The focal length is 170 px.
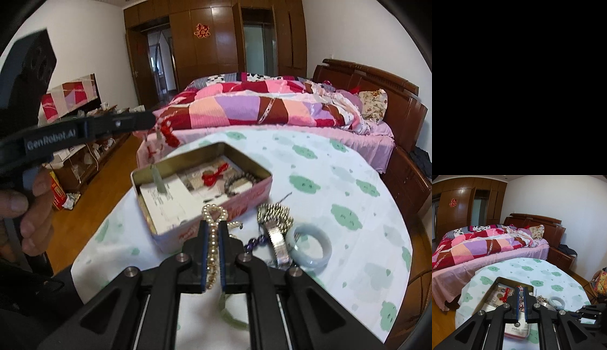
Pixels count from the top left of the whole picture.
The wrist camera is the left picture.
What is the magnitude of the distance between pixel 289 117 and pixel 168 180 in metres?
0.825

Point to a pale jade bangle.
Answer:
(310,249)

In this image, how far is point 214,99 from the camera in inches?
34.62

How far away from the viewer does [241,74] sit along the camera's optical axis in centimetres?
174.6

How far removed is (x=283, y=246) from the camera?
179mm

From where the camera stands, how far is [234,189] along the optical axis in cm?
29.0

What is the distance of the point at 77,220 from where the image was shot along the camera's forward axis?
104.4cm

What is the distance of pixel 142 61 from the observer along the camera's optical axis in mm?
2631

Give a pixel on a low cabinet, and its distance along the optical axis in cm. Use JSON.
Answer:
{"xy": [81, 162], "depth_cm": 128.1}

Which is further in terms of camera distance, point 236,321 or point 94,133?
point 236,321

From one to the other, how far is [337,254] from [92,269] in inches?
14.11

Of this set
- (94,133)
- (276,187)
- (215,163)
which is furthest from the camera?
(215,163)

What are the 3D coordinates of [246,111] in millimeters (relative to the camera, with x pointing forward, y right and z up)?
(831, 196, 399)

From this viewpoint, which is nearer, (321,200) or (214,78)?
(321,200)

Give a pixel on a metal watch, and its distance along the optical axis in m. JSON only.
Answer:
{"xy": [276, 223], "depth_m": 0.208}

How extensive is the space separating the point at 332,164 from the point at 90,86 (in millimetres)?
2465

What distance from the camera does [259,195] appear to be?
25.0 cm

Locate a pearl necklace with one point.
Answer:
(213, 215)

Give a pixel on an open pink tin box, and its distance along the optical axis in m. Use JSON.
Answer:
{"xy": [172, 239], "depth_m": 0.190}

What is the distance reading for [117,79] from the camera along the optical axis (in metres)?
2.082

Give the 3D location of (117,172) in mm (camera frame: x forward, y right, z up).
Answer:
(1501, -956, 110)

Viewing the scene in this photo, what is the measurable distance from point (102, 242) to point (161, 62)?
196.29 inches

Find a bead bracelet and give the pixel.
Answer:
[237, 177]
